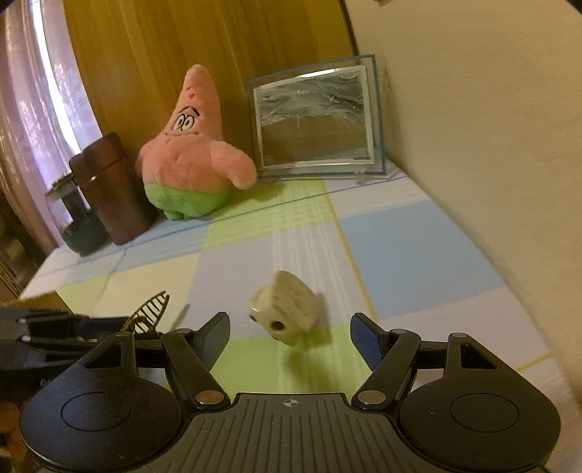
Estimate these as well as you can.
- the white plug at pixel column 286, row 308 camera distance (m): 0.176
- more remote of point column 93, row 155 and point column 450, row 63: point column 93, row 155
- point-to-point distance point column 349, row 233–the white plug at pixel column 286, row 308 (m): 0.135
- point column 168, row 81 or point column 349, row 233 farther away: point column 168, row 81
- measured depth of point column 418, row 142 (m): 0.305
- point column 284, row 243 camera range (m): 0.301
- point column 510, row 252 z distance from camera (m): 0.170
